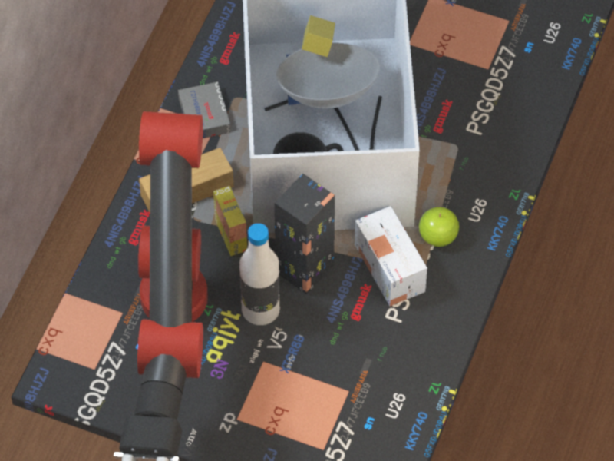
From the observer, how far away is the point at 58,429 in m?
4.440

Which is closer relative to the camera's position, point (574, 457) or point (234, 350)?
point (234, 350)

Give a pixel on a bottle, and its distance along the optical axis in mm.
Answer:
(259, 278), 3722 mm

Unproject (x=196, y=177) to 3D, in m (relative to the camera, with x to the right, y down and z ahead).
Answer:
(-0.178, -0.086, 3.928)

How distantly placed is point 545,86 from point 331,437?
0.751 m

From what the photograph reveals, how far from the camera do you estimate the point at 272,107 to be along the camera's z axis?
4.050 m

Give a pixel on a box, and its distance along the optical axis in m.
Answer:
(206,106), 4.029 m

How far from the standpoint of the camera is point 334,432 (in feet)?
12.276

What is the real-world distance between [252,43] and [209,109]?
167 millimetres

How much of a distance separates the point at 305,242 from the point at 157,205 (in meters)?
0.261

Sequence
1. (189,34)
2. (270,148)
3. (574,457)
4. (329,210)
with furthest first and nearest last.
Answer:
1. (189,34)
2. (574,457)
3. (270,148)
4. (329,210)

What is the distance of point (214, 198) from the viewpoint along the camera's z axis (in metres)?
3.881

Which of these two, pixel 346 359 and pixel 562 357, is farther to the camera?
pixel 562 357

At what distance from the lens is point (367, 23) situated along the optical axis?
4092 mm

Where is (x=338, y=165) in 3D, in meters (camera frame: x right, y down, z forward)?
(0.049, -0.101, 3.773)

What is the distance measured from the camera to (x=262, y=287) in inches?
147.37

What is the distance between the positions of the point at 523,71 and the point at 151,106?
38.72 inches

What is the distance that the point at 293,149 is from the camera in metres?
3.931

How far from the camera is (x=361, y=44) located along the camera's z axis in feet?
13.532
